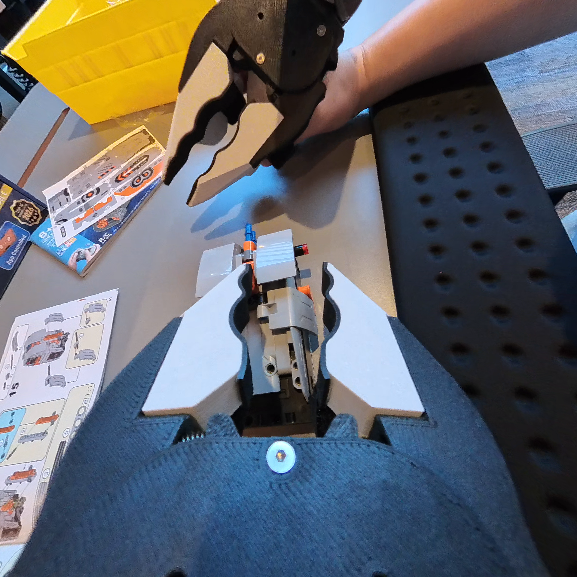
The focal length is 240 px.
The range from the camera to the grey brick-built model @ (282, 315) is 13.7 cm.
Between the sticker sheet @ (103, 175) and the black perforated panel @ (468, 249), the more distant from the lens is the sticker sheet.
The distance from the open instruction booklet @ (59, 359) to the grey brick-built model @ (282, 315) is 22.8 cm.
